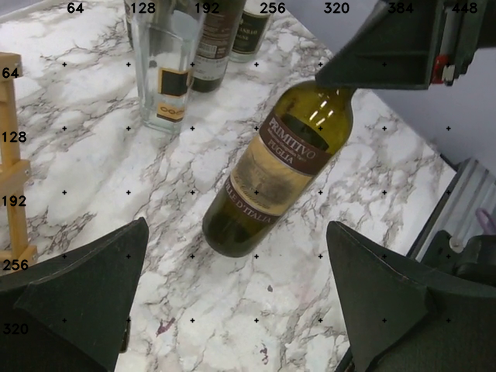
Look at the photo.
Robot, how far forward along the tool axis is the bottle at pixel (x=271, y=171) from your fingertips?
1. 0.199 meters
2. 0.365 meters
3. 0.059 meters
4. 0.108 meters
4. 0.108 meters
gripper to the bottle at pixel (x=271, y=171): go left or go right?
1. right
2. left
1. right
